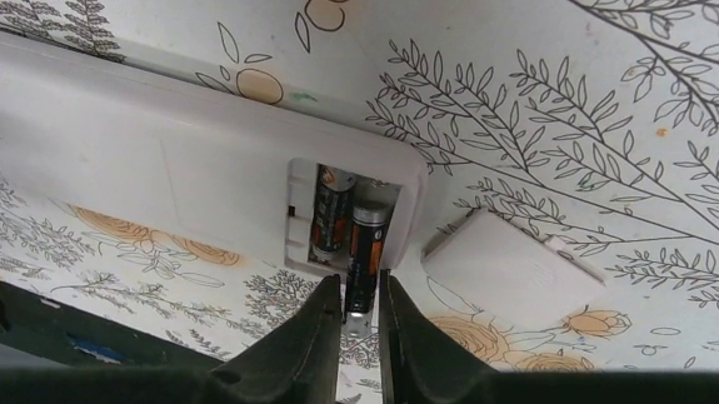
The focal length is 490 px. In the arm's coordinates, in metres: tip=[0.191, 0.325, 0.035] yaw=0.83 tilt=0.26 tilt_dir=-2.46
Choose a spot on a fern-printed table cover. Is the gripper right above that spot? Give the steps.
Fern-printed table cover: pixel (568, 66)
Where the gripper would land: (359, 286)
Gap right in the image ≈ 0.041 m
Gap up in the image ≈ 0.069 m
Image right, in the arm's axes = (cos(yaw), sin(yaw)) = (cos(0.83), sin(0.83)) = (0.675, 0.738)
Image up, in the arm's axes = (-sin(yaw), cos(yaw)) = (-0.738, 0.675)
Move = gap right × image right + gap up × image up = 0.041 × (0.675, 0.738) + 0.069 × (-0.738, 0.675) = (-0.023, 0.077) m
Target = tip + move = (0.191, 0.325) + (-0.023, 0.077) = (0.168, 0.402) m
Length of the move = √((-0.023)² + 0.077²) = 0.080 m
Lined up (within 0.02 m)? 0.080 ≥ 0.02, so no
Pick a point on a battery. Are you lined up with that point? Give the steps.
Battery: pixel (334, 183)
Where the gripper would land: (359, 286)
Gap right in the image ≈ -0.008 m
Gap up in the image ≈ 0.036 m
Image right, in the arm's axes = (cos(yaw), sin(yaw)) = (cos(0.83), sin(0.83)) = (0.675, 0.738)
Image up, in the arm's axes = (-sin(yaw), cos(yaw)) = (-0.738, 0.675)
Move = gap right × image right + gap up × image up = -0.008 × (0.675, 0.738) + 0.036 × (-0.738, 0.675) = (-0.032, 0.018) m
Target = tip + move = (0.191, 0.325) + (-0.032, 0.018) = (0.159, 0.343) m
Length of the move = √((-0.032)² + 0.018²) = 0.037 m
Lined up (within 0.02 m)? 0.037 ≥ 0.02, so no
